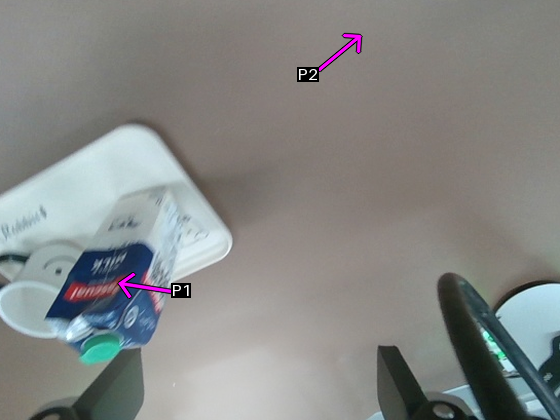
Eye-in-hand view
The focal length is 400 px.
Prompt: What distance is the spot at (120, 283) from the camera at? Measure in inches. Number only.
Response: 14.5

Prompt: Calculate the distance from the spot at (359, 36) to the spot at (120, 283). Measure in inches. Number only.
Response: 13.6

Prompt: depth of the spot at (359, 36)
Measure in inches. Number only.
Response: 16.4

